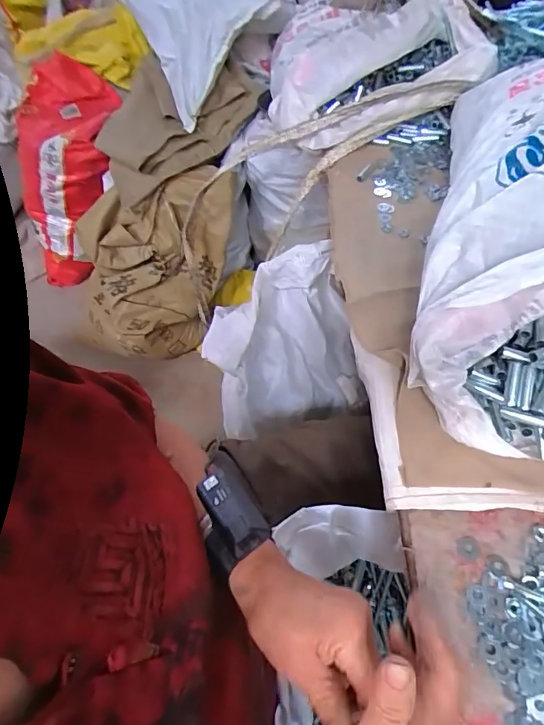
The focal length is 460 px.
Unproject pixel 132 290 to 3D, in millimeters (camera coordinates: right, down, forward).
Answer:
(-308, -158, 1014)

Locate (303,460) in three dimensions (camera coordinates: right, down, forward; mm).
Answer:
(41, 128, 602)

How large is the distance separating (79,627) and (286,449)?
15.62 inches

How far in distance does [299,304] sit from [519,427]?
1.526 feet

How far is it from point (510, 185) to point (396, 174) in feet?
0.867

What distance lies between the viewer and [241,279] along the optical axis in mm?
1156

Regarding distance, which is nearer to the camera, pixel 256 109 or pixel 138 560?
pixel 138 560

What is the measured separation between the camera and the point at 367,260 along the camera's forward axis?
2.001 feet

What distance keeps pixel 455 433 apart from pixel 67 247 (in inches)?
42.06

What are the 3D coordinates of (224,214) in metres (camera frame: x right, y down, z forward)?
(-0.098, -0.304, 0.942)

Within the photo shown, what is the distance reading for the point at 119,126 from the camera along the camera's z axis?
95.9 centimetres

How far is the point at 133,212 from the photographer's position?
942 millimetres

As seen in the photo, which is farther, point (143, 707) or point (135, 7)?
point (135, 7)

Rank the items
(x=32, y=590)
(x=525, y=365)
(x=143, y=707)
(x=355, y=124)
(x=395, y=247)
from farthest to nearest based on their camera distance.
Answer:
(x=355, y=124) > (x=395, y=247) > (x=525, y=365) > (x=143, y=707) > (x=32, y=590)

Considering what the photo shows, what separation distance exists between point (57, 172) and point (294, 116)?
54.8 centimetres

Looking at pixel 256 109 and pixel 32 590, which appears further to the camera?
pixel 256 109

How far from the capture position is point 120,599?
0.271 meters

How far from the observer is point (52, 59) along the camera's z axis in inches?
37.70

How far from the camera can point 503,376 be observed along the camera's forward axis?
1.487 ft

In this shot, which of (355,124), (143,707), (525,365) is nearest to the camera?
(143,707)

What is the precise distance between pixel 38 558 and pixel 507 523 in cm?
39.2

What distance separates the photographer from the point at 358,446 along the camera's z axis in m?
0.639

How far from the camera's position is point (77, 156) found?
0.959 m
